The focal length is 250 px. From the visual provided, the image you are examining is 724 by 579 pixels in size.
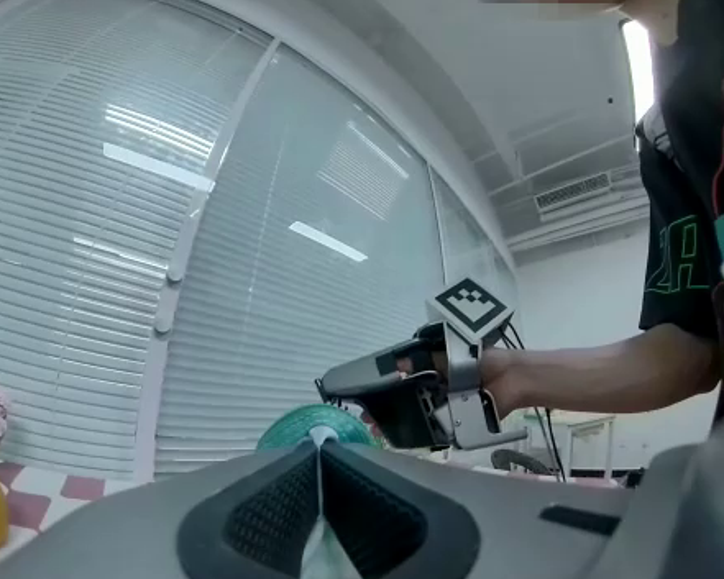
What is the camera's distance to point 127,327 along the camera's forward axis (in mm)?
310

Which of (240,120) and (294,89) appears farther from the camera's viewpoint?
(294,89)

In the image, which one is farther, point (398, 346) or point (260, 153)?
point (260, 153)

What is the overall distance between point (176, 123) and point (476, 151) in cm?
284.0

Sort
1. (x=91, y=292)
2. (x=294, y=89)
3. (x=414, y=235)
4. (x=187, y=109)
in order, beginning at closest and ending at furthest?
(x=91, y=292), (x=187, y=109), (x=294, y=89), (x=414, y=235)

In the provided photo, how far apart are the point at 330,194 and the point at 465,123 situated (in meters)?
2.26

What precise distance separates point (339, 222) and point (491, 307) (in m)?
0.64

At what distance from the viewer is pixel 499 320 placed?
0.22 meters

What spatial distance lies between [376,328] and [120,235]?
717mm

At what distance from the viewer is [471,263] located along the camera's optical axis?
5.524 ft

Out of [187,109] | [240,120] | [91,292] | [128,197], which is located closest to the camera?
[91,292]

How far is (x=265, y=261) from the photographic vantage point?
1.848 feet

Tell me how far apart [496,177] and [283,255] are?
3.01 m

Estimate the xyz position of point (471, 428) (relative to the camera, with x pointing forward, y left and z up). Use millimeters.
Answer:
(181, -93, -110)

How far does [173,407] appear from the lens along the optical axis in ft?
1.11

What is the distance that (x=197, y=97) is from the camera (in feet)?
1.67

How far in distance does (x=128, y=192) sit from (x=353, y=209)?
0.67m

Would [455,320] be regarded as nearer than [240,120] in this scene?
Yes

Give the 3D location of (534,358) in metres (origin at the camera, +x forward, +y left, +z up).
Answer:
(0.210, -0.162, -0.060)

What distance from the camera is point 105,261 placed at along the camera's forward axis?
302mm

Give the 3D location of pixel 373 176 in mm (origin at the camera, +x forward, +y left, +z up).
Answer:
(1018, -58, 476)

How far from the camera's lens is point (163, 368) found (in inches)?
12.60

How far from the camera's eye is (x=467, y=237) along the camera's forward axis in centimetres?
176.2
